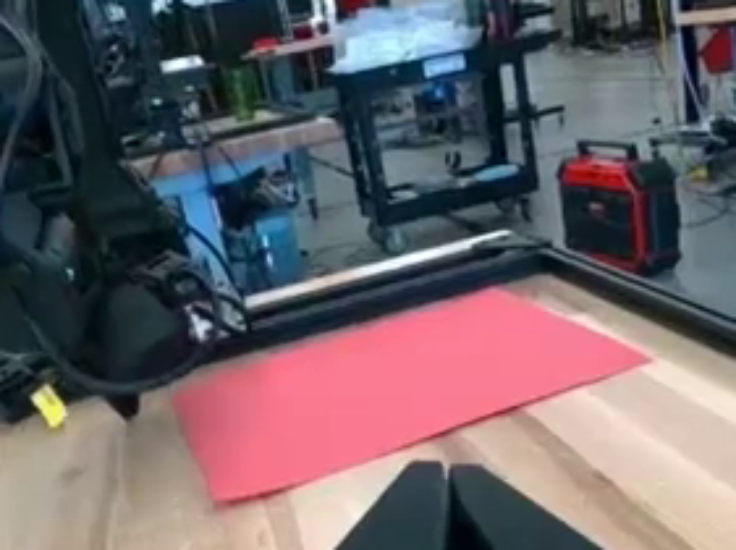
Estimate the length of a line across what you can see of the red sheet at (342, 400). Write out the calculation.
Actual size ≈ 29.8 cm
Edge pixels: (193, 450), (573, 323)
Size in pixels = √((573 - 193)² + (450 - 323)²) = 401 px
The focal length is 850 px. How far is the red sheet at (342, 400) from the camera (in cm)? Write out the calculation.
Depth = focal length × actual size / size in pixels = 850 × 29.8 / 401 = 63.2 cm
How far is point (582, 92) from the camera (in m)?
4.42
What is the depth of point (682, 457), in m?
0.45
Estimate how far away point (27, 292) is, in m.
0.48
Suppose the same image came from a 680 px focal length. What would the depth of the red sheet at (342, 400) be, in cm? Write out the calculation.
Depth = focal length × actual size / size in pixels = 680 × 29.8 / 401 = 50.5 cm
